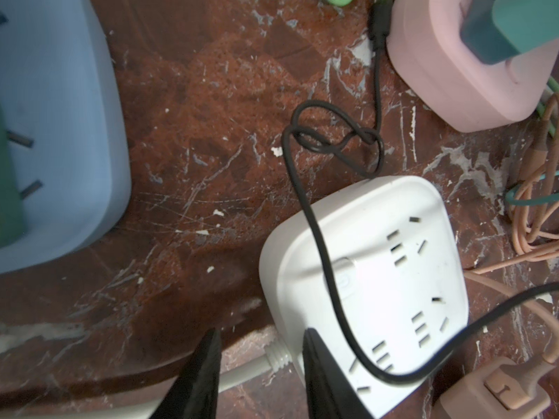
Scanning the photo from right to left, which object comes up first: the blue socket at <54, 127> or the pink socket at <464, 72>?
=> the pink socket
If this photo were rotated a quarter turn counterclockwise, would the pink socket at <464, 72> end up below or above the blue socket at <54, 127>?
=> above
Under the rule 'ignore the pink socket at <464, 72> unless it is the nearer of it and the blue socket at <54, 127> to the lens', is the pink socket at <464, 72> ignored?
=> yes
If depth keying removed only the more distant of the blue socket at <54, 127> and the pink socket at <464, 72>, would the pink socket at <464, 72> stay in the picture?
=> no
